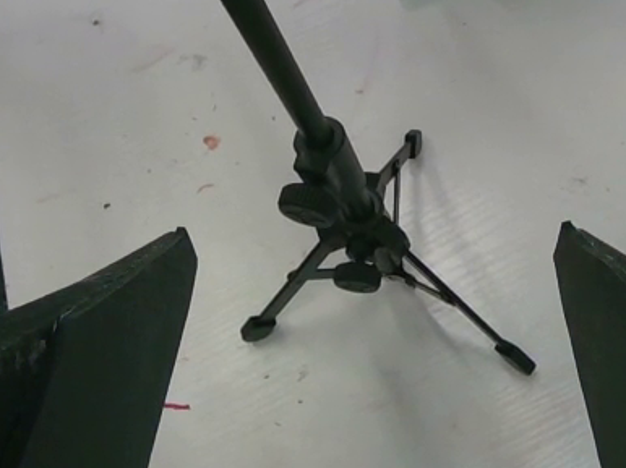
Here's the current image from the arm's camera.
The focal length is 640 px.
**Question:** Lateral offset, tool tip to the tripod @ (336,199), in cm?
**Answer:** The lateral move that lines the hand up with the tripod @ (336,199) is 1.7cm left.

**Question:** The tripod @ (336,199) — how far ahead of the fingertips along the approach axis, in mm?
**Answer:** The gripper's remaining advance to be level with the tripod @ (336,199) is 63mm.

